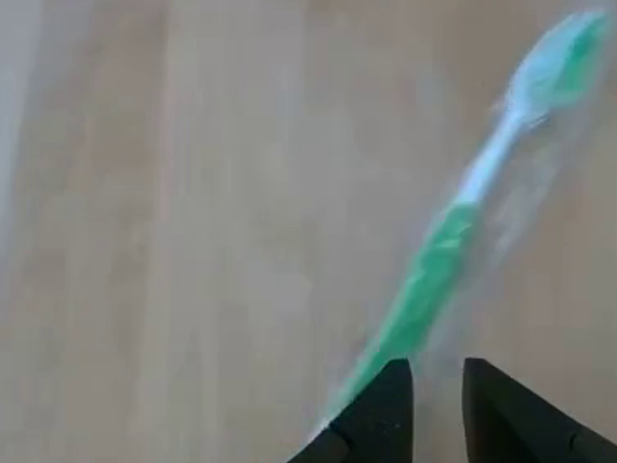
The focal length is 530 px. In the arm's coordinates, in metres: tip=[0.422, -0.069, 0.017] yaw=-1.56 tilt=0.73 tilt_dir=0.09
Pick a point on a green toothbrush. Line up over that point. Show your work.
Green toothbrush: at (552, 80)
Where the gripper would land: (432, 395)
Gap right in the image ~ 0.039 m
Gap up in the image ~ 0.090 m
Image right, in the arm's axes = (cos(yaw), sin(yaw)) = (cos(-1.56), sin(-1.56)) = (0.011, -1.000)
Image up, in the arm's axes = (-sin(yaw), cos(yaw)) = (1.000, 0.011)
Move = gap right * image right + gap up * image up = 0.039 * (0.011, -1.000) + 0.090 * (1.000, 0.011) = (0.090, -0.038) m
New position = tip + move = (0.422, -0.069) + (0.090, -0.038) = (0.512, -0.107) m
Length of the move = sqrt(0.090**2 + (-0.038)**2) = 0.098 m
Lined up to begin with (within 0.02 m)? 0.098 >= 0.02, so no
